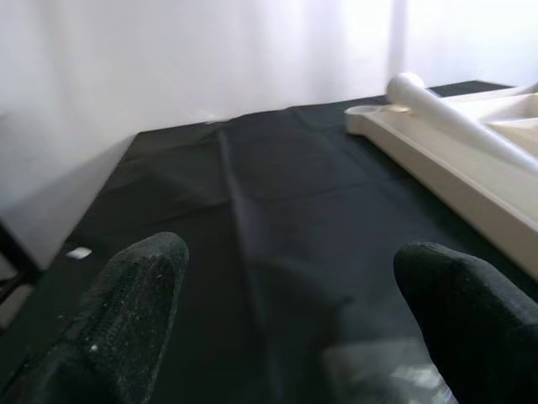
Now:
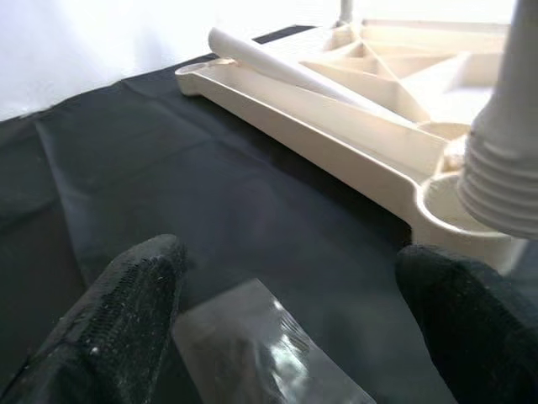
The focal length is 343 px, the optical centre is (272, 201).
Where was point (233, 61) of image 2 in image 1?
[408, 110]
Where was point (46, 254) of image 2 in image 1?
[218, 248]
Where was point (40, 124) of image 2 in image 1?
[222, 132]
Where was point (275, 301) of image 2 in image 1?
hidden
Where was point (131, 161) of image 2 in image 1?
[295, 184]
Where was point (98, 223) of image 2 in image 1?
[263, 234]
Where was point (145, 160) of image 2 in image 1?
[308, 187]
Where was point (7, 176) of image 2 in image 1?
[193, 171]
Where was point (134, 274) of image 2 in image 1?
on the gripper
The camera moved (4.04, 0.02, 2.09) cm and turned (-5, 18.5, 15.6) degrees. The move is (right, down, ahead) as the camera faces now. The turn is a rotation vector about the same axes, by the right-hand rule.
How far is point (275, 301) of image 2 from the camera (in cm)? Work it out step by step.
Match in image 1: hidden, so can't triangulate
Estimated depth ≈ 18.9 cm
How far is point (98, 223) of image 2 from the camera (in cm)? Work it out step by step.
Match in image 1: (263, 234)
Lens distortion: small
Without the rotation = (263, 234) rotated by (5, -18.5, -15.6) degrees = (155, 222)
Disparity in x = 155 - 98 = 57 px
Pixels from centre = 155 - 272 = -117 px
Depth = (focal length · move right - pixels from centre · move ahead) / disparity = (343 · 4.04 - (-117) · 2.09) / 57 = (1385.72 - (-244.53)) / 57 = 1630.25 / 57 = 28.6 cm
